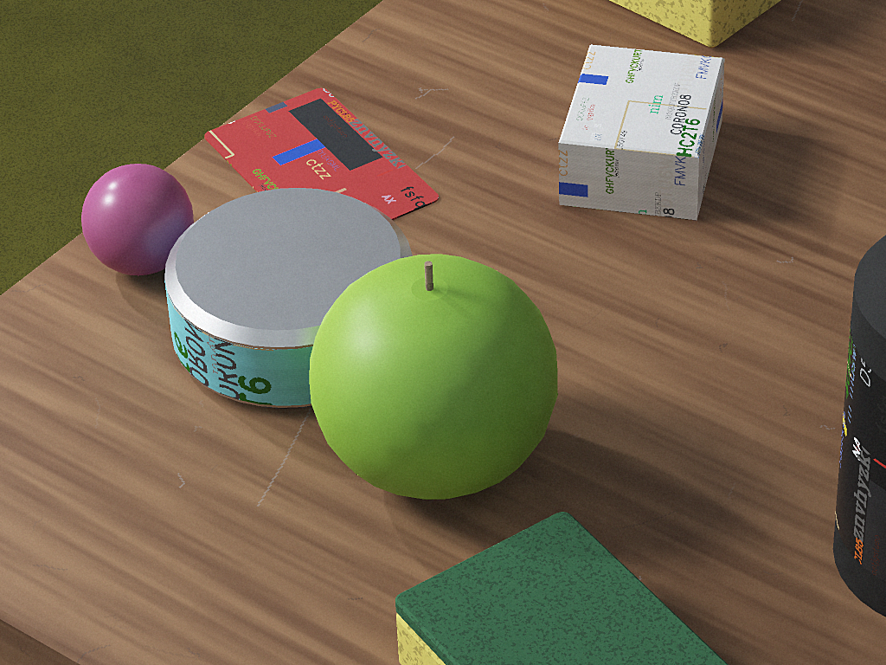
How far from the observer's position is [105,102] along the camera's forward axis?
2401 mm

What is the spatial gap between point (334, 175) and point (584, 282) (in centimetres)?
11.2

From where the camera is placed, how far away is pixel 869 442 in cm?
84.0

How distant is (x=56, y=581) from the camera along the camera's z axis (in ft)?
2.953

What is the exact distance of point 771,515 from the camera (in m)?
0.912

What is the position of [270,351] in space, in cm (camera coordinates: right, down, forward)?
(-5.7, 0.6, 93.7)

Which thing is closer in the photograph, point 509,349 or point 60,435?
point 509,349

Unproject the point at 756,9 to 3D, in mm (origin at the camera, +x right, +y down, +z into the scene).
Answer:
(124, -128, 1119)

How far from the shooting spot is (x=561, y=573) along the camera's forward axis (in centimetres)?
85.4

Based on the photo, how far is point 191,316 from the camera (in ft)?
3.107

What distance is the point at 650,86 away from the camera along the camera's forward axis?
1042 millimetres

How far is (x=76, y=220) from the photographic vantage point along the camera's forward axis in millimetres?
2279

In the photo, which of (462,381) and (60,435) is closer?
(462,381)

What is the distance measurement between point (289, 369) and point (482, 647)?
149 mm

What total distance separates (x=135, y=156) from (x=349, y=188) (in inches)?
51.78

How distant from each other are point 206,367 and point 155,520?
0.204 feet

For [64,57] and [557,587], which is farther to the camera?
[64,57]
